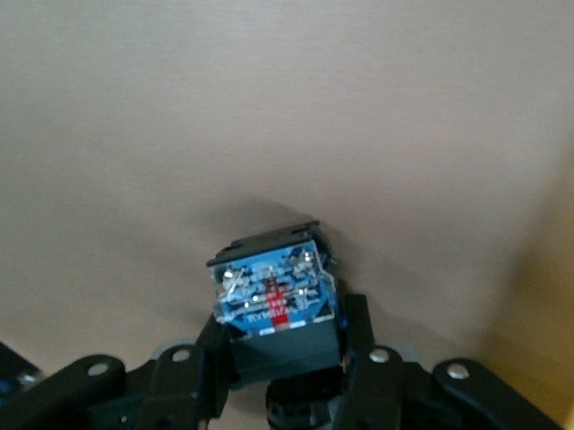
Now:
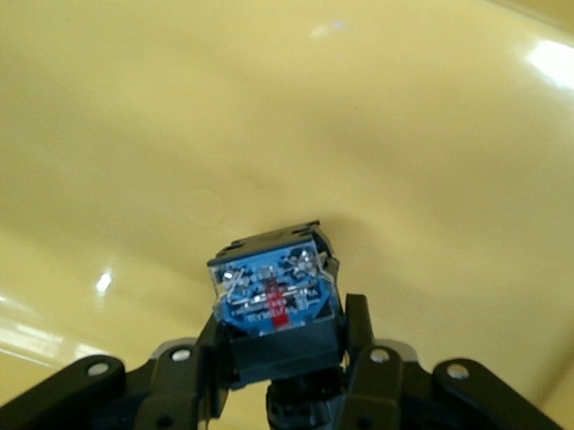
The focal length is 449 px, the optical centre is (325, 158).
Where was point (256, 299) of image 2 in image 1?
moved
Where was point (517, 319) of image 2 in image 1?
out of view
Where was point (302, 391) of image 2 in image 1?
moved
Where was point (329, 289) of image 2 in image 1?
moved
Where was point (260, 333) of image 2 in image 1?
moved
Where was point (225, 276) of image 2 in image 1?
moved
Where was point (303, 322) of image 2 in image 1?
moved
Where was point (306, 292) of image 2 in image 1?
moved
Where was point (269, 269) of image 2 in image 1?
moved
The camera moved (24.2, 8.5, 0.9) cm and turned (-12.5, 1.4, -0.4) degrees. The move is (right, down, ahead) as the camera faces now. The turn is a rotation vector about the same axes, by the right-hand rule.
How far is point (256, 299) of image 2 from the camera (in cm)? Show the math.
In image 1: it moved, so can't triangulate
Estimated depth ≈ 12.8 cm
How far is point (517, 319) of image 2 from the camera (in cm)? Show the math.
In image 1: out of view, so can't triangulate
Estimated depth ≈ 19.0 cm
